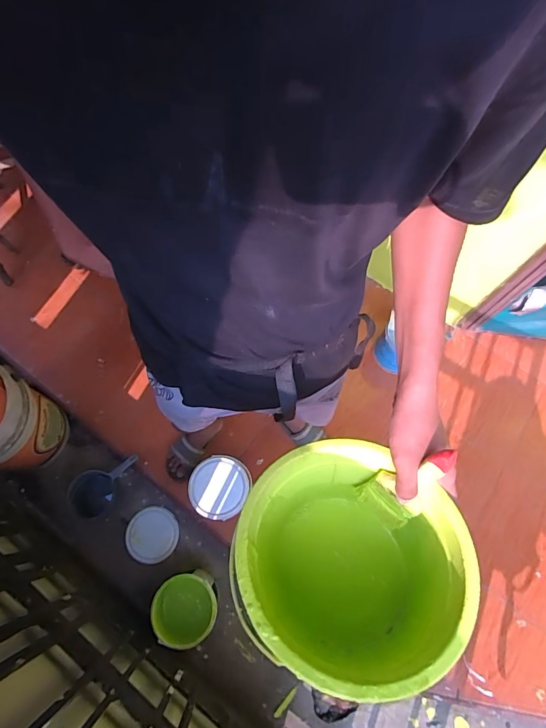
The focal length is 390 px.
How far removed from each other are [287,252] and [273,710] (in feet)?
4.860

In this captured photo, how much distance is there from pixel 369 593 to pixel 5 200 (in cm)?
214.6

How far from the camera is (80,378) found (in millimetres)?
1547

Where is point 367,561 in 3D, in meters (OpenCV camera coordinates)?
(0.137, 0.288, 0.576)

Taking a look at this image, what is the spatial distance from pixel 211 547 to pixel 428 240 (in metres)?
1.323

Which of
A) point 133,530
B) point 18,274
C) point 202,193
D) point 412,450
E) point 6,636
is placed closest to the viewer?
point 202,193

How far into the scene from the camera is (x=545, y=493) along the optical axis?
1457 mm

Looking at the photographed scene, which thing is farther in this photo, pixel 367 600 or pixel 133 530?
pixel 133 530

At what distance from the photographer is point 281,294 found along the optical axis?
14.29 inches

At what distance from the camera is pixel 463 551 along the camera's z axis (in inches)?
14.94

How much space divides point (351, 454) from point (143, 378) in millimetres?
1247

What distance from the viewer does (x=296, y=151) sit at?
220 mm

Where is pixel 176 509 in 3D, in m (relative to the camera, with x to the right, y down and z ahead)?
(-0.354, 0.532, 1.437)

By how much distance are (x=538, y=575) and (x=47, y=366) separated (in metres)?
1.959

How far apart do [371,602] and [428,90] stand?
576mm

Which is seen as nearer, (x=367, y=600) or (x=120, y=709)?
(x=367, y=600)

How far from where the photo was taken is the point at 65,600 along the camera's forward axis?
3.345ft

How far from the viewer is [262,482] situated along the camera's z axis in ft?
1.422

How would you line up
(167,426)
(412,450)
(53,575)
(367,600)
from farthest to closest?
(167,426) → (53,575) → (367,600) → (412,450)

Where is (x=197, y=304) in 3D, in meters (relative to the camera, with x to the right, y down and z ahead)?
(-0.073, -0.058, 0.378)

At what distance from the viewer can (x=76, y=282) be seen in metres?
1.700

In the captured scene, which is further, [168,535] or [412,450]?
[168,535]

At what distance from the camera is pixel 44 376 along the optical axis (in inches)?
60.42
